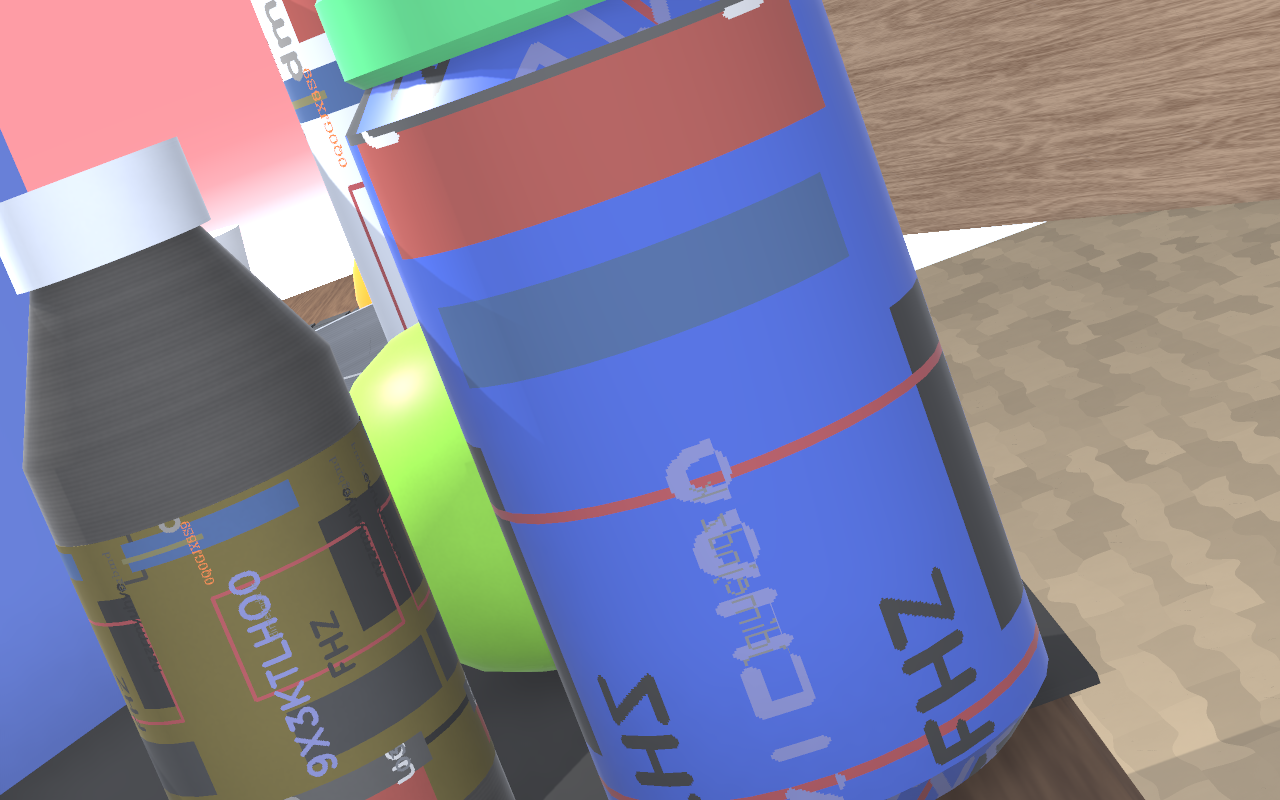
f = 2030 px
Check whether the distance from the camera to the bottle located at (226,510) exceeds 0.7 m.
Nope.

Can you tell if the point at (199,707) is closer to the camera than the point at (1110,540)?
Yep.

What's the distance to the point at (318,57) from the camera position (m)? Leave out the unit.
0.429

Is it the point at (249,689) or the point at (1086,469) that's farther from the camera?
point at (1086,469)

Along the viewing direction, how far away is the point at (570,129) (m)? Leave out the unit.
0.253

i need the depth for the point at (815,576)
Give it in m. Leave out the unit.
0.265

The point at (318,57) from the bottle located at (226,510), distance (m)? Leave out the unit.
0.171

